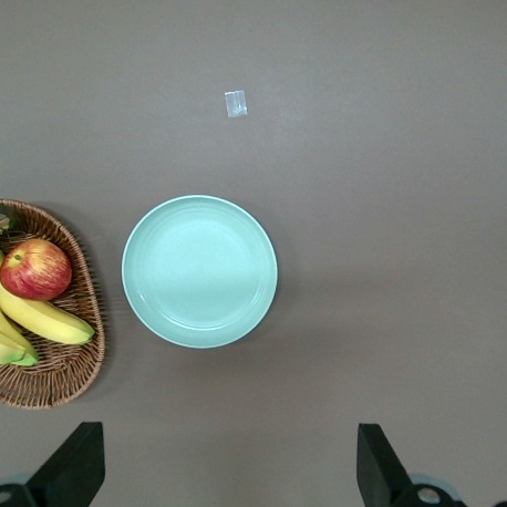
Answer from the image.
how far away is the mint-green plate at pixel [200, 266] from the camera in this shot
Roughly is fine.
22 inches.
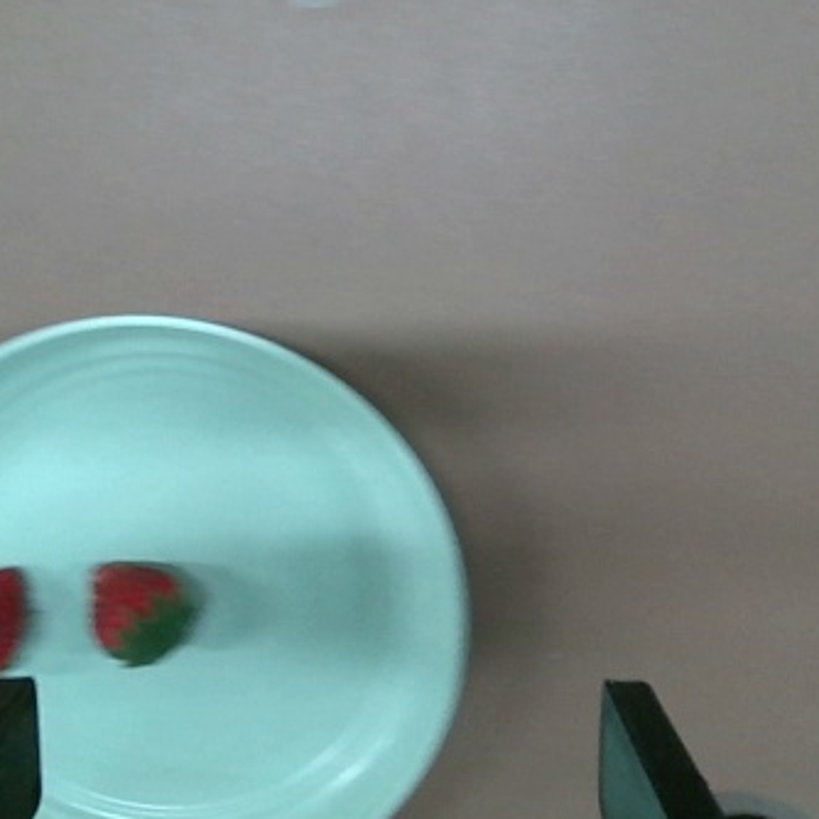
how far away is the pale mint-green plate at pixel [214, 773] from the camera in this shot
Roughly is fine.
13 inches.
